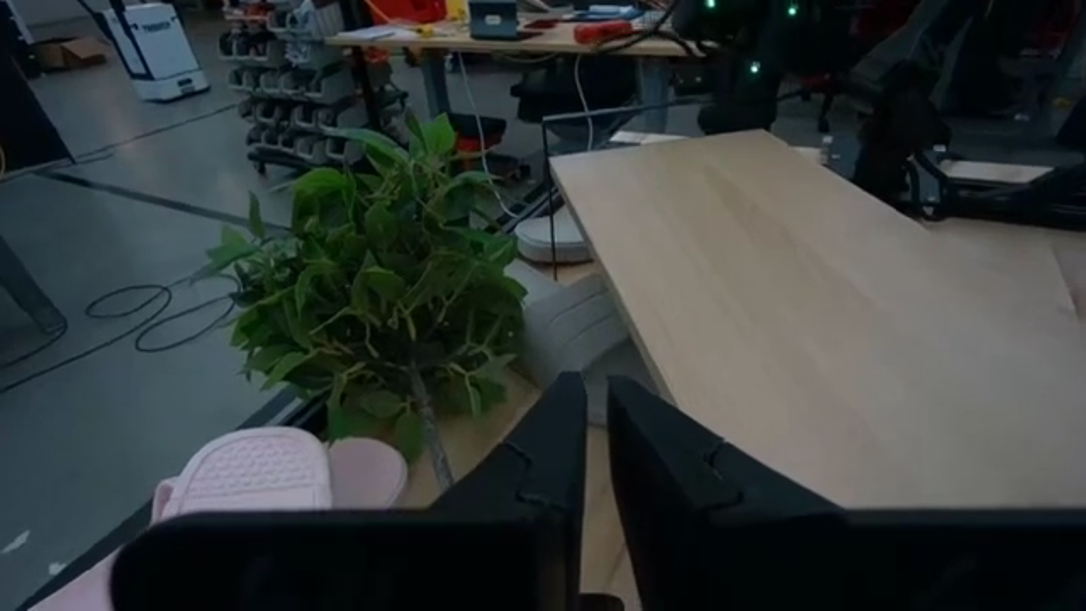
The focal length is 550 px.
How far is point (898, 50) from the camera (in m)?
0.590
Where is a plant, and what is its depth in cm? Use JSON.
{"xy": [379, 323], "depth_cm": 33.7}
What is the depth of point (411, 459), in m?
0.392
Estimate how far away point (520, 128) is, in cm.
322.4
